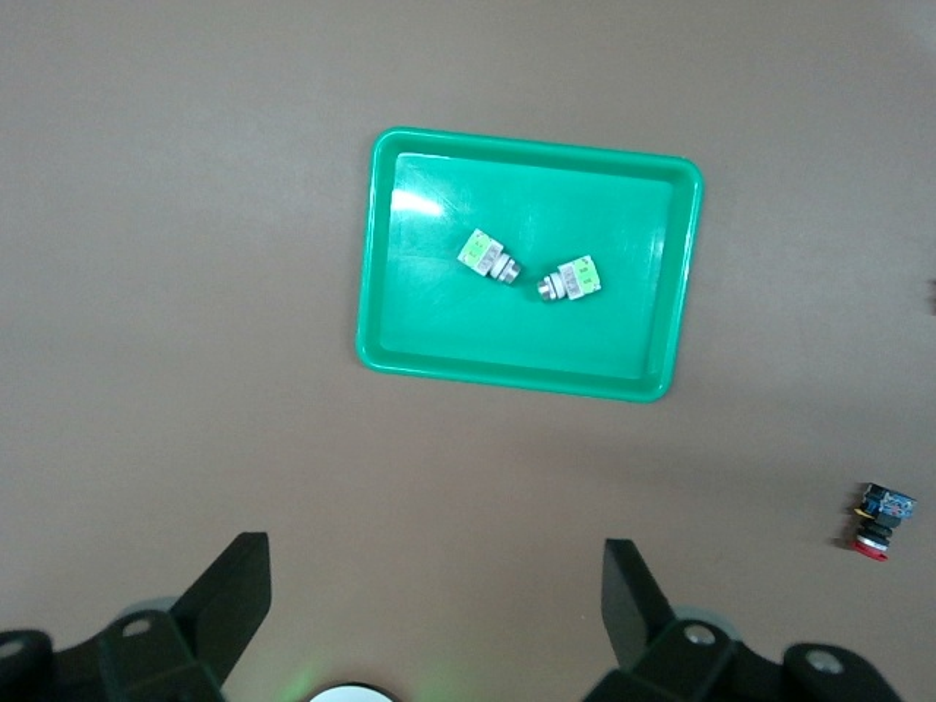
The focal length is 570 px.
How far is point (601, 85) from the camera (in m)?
0.578
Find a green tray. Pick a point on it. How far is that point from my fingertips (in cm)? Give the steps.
Where the fingertips would meet: pixel (437, 571), depth ≈ 16.4 cm
Green tray: pixel (560, 204), depth ≈ 59.8 cm
Forward = object depth - fingertip depth = 59.8 - 16.4 = 43.4 cm
Right of the fingertips ≈ 10.3 cm
Down from the fingertips ≈ -22.4 cm
Straight-line distance = sqrt(forward^2 + right^2 + down^2) = sqrt(43.4^2 + 10.3^2 + (-22.4)^2) = 49.9 cm
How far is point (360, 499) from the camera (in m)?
0.659
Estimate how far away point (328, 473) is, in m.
0.655
